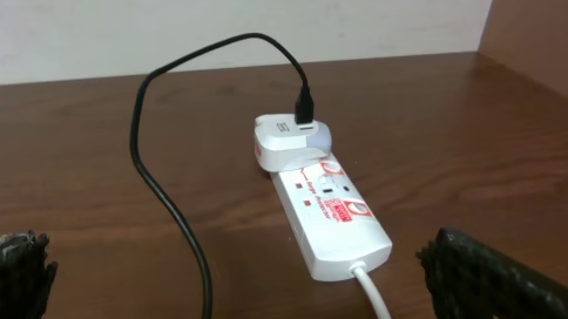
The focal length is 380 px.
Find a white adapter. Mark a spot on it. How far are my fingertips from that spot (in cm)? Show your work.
Where the fingertips would meet: at (229, 269), depth ≈ 9.5 cm
White adapter: at (292, 144), depth ≈ 33.9 cm
Ahead = object depth - fingertip depth = 33.9 - 9.5 = 24.4 cm
Right of the fingertips ≈ 5.6 cm
Down from the fingertips ≈ -2.1 cm
Total distance = √(ahead² + right² + down²) = √(24.4² + 5.6² + (-2.1)²) = 25.1 cm
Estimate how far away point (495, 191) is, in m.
0.36
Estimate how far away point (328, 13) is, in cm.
60.9
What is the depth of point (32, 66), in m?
0.58
